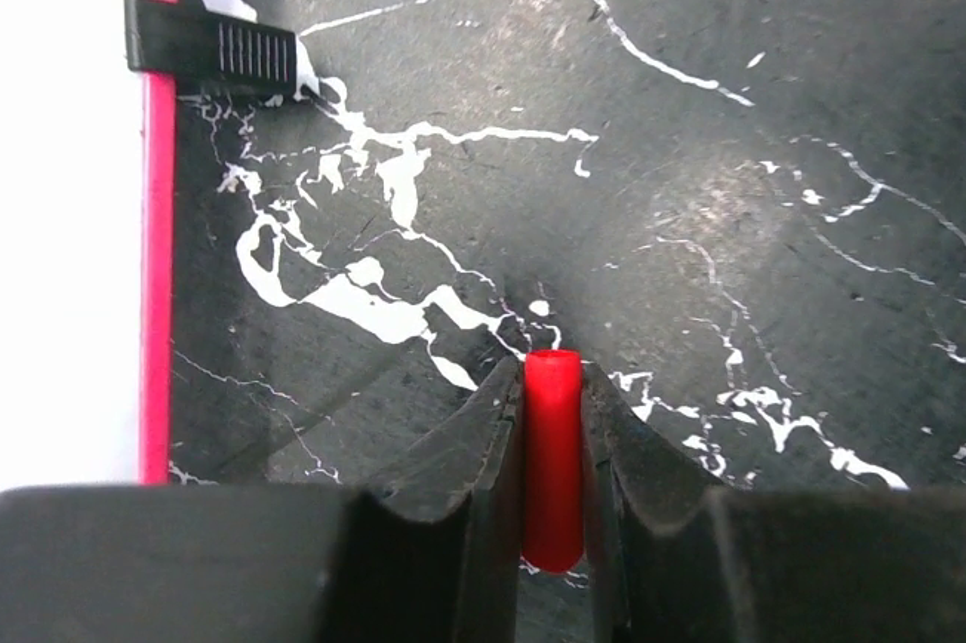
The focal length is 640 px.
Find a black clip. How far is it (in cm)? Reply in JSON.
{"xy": [218, 49], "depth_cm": 12.2}
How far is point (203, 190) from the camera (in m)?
0.15
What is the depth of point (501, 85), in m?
0.15
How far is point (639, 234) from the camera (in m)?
0.16
